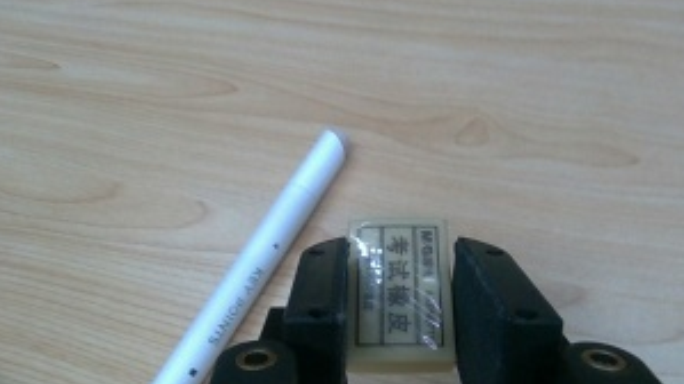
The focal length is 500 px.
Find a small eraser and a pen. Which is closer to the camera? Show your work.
Small eraser: at (401, 300), depth ≈ 10.1 cm
Pen: at (181, 373), depth ≈ 15.4 cm
Depths: 10.1 < 15.4
Closer: small eraser
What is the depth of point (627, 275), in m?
0.15
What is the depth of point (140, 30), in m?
0.25
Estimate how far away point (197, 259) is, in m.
0.18
